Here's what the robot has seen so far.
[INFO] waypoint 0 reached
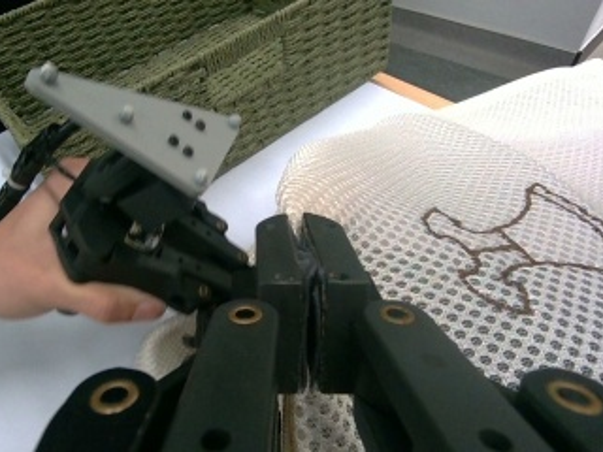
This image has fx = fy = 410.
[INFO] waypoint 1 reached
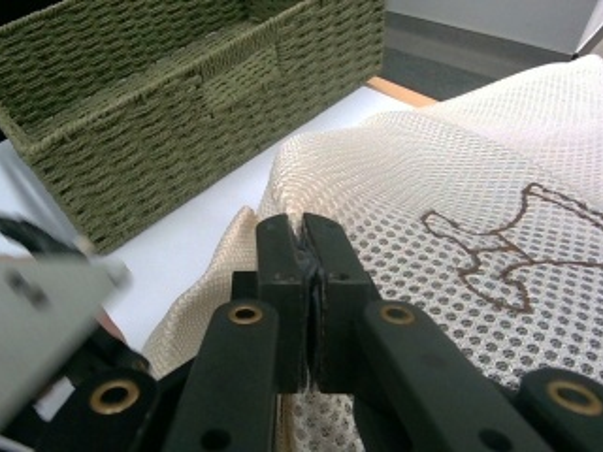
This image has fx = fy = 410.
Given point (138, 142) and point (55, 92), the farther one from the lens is point (55, 92).
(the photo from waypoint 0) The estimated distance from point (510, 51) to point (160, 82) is 157.8 centimetres.
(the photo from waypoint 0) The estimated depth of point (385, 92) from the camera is 46.0 centimetres.
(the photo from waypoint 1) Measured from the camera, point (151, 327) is 30.6 centimetres away.
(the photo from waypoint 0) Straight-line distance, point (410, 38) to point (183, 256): 173.2 centimetres.
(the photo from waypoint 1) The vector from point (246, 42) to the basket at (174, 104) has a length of 7.9 centimetres.
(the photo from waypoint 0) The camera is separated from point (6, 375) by 28.2 centimetres.
